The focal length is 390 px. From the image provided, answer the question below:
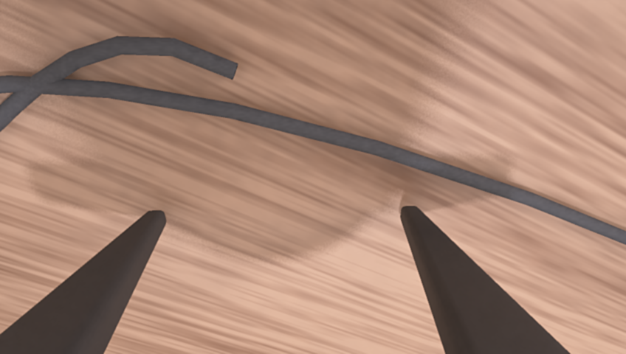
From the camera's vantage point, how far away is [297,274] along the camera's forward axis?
162 mm

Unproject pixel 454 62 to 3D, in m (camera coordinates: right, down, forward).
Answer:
(0.043, -0.035, 0.118)

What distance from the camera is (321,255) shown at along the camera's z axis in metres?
0.16

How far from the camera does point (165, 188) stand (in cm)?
14.0

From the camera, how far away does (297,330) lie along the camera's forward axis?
18.0 centimetres

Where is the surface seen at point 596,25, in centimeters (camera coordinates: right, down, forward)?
(8.3, -4.4, 11.3)

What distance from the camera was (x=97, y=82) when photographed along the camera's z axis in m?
0.12

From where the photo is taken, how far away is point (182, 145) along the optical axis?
0.430ft

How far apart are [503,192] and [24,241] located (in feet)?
0.59

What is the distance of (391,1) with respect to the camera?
109 millimetres

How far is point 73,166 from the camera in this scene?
0.442 ft

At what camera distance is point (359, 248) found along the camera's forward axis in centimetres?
15.5

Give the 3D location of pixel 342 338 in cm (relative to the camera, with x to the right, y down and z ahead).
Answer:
(1.4, 7.7, 18.4)
